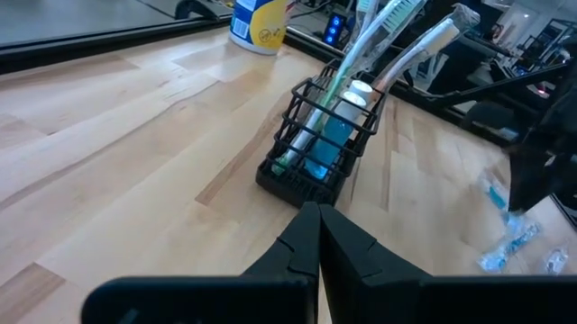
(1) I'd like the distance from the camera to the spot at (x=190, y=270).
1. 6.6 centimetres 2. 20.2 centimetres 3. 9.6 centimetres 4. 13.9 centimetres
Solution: 2
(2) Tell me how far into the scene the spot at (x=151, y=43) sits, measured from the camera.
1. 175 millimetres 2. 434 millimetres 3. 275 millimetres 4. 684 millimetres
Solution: 2
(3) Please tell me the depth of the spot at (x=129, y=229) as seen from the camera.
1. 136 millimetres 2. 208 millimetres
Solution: 2
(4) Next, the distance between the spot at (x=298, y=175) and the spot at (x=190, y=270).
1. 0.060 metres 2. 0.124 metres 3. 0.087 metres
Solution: 2
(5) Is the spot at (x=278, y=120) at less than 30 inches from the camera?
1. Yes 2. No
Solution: 1
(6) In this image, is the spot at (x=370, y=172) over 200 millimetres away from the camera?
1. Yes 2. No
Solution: 1
